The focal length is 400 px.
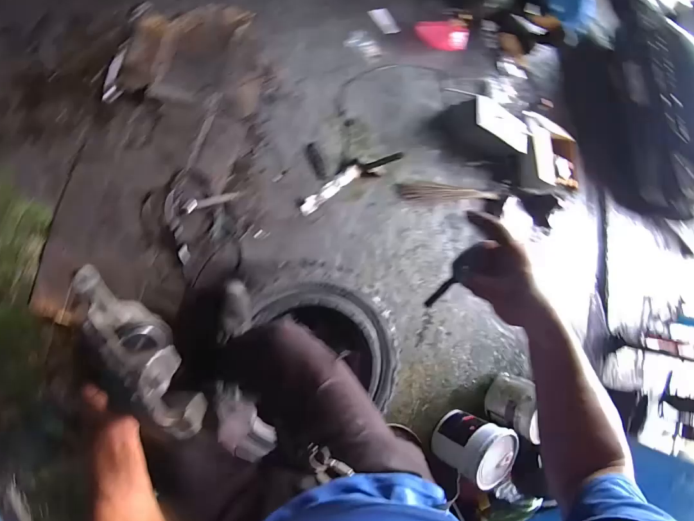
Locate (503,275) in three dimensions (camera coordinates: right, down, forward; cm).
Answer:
(17.8, 1.3, 42.2)

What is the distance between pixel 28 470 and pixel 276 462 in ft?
4.192

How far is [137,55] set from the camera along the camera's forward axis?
45.54 inches

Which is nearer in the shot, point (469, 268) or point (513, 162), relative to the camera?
point (469, 268)

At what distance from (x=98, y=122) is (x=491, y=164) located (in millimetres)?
1777

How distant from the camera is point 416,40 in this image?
1785 millimetres

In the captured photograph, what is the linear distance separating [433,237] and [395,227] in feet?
0.771

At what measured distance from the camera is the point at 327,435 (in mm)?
520

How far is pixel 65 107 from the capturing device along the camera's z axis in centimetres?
104.6

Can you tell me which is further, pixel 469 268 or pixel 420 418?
pixel 420 418

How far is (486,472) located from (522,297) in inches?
64.23

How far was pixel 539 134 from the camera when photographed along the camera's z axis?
1.950 meters

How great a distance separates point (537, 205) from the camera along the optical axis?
7.295ft

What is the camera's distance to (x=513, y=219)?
1993mm

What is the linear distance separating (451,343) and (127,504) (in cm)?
178.7

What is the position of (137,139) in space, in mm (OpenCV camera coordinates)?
(-699, -438, 1185)

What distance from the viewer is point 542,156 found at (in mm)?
1980

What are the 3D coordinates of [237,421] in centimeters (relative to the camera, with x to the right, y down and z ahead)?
(-26.3, 40.2, 90.0)

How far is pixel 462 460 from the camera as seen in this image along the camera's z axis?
1.716m

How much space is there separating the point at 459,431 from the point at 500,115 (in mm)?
1557
